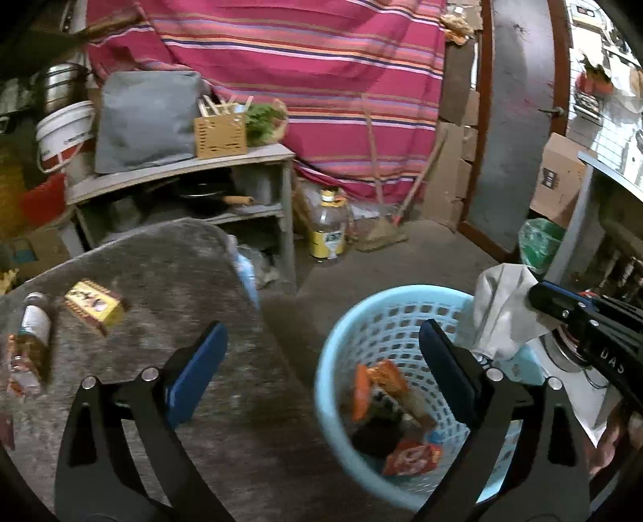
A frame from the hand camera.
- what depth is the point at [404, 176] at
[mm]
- 1382mm
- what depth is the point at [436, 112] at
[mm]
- 1194mm
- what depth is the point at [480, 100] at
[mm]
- 1030mm
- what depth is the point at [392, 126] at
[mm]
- 1187mm
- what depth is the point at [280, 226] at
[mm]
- 842mm
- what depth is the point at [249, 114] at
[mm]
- 733mm
